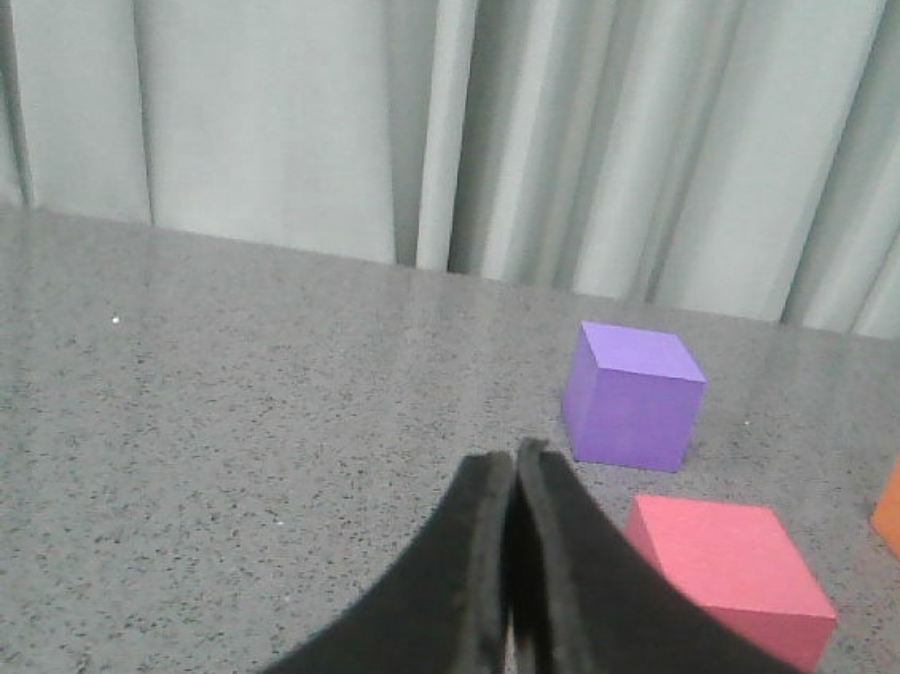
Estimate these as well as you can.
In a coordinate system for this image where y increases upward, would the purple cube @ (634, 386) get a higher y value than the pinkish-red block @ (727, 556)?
Yes
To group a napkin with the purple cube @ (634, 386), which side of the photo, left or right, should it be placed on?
Right
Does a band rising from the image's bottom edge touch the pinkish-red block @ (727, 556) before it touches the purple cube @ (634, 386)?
Yes
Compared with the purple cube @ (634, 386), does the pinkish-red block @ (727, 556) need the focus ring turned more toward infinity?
No
